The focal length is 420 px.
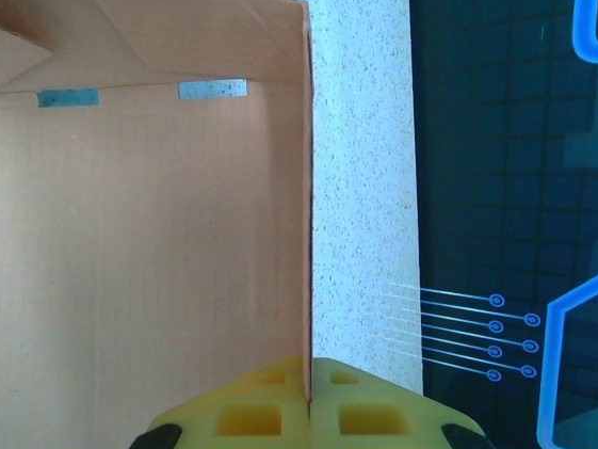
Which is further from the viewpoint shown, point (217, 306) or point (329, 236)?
point (329, 236)

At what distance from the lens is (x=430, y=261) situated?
0.526m

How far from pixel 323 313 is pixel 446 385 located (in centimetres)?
35.5

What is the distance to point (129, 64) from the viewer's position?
15.0 centimetres

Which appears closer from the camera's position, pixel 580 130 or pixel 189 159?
pixel 189 159

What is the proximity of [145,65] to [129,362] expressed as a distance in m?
0.114

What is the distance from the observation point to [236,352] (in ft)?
0.535

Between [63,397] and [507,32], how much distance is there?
1.486 ft

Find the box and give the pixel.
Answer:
(143,252)

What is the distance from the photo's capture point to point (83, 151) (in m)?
0.163

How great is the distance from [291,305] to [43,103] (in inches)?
4.92

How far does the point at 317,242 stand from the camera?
302 mm

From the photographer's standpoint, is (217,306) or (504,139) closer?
(217,306)

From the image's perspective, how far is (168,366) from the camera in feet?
0.543

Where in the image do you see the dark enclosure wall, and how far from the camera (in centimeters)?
[515, 176], 43.8 centimeters

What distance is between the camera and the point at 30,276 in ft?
0.534

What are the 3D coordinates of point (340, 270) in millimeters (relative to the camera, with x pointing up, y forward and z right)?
(-37, 337, 34)

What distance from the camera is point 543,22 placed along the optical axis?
37.9 centimetres

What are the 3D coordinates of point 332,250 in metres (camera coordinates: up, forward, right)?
(-0.020, 0.322, 0.025)
